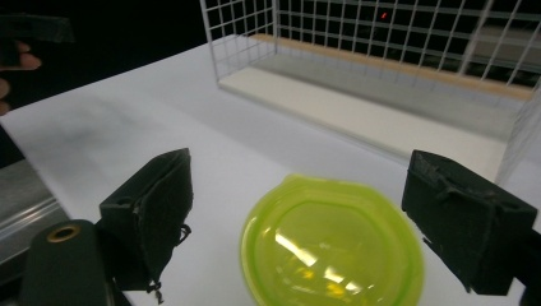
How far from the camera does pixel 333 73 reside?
461 millimetres

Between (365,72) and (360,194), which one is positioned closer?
(360,194)

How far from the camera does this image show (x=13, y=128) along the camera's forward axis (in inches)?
16.05

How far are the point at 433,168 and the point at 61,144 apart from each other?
1.428ft

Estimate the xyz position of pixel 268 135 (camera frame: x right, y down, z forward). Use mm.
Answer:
(-2, -22, 359)

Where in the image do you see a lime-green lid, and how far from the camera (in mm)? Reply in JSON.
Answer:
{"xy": [332, 249], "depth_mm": 159}

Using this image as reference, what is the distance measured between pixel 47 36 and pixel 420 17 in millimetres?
647

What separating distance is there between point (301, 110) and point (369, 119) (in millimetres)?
88

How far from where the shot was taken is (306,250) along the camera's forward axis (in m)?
0.16

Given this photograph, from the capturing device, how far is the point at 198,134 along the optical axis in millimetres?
369

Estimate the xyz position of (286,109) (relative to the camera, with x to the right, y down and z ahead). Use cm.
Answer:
(2.3, -6.1, 38.5)

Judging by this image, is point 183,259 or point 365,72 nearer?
point 183,259

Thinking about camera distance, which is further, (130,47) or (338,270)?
(130,47)

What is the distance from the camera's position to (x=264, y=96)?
0.41 metres

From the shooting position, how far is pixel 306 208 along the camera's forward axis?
0.18m

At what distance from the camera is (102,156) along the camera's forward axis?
13.49 inches

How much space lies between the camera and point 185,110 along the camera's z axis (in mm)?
421

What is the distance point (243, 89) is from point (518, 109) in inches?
15.03
